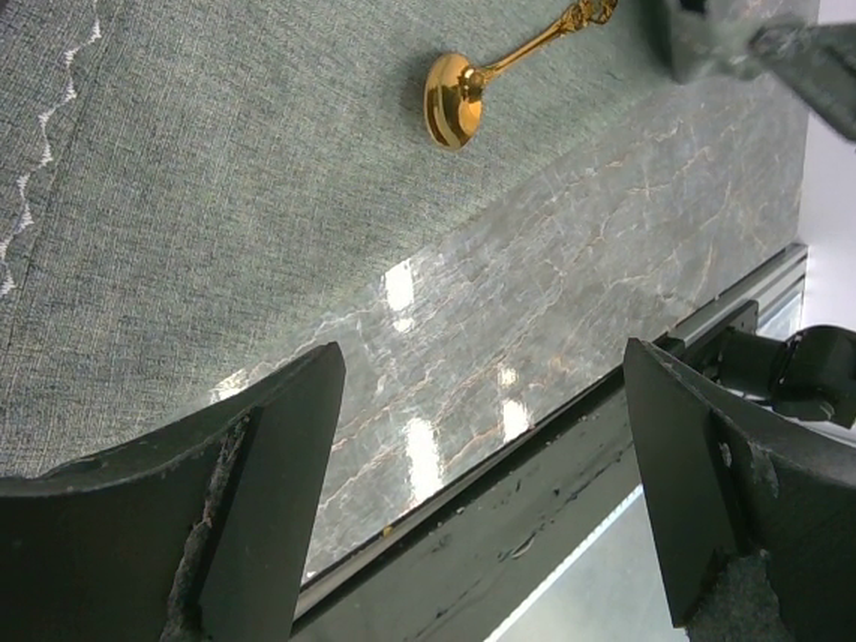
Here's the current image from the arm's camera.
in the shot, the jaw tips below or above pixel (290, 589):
Above.
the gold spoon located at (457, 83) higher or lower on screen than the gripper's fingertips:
Higher.
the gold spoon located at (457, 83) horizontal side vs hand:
Left.
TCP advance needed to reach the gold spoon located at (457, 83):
0.17 meters.
